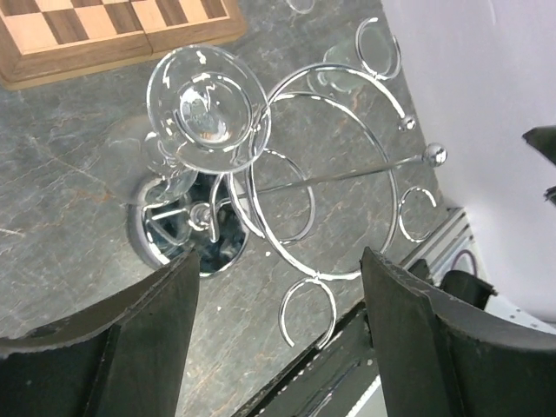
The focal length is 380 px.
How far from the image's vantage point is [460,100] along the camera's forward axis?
0.746m

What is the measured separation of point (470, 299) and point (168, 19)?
0.549m

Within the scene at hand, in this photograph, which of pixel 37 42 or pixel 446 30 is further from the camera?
pixel 446 30

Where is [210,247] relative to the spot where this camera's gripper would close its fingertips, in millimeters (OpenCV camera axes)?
(-79, 26, 288)

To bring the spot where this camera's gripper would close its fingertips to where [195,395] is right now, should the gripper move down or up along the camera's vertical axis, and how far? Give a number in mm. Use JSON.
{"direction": "down", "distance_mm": 195}

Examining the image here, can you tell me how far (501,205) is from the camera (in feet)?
2.561

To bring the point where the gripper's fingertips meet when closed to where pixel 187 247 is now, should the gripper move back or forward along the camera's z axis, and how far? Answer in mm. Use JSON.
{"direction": "forward", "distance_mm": 272}

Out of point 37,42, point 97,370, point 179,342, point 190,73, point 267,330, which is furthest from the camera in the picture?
point 267,330

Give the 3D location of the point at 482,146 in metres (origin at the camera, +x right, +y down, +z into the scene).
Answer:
(0.417, -0.127, 0.755)

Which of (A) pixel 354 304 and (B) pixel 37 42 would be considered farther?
(A) pixel 354 304

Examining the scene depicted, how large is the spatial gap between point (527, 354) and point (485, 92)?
79.1cm

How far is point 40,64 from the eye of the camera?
0.346 meters

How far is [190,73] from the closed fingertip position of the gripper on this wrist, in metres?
0.113

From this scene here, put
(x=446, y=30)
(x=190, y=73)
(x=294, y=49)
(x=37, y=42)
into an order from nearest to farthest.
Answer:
(x=190, y=73)
(x=37, y=42)
(x=294, y=49)
(x=446, y=30)

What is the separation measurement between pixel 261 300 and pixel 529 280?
651 mm

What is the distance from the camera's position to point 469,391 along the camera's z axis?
0.063 meters

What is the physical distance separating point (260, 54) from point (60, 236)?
35.0 centimetres

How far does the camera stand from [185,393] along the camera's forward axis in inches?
16.61

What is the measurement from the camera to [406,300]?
0.095 meters

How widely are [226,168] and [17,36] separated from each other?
10.86 inches

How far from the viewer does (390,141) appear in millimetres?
703

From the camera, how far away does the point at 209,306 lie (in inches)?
17.74

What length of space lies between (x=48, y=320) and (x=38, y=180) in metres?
0.131

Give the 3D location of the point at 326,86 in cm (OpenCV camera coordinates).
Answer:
(7.8, -19.8, 61.0)

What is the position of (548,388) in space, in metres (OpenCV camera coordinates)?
(0.036, 0.024, 0.049)

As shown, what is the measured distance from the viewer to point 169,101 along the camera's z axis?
0.192 m
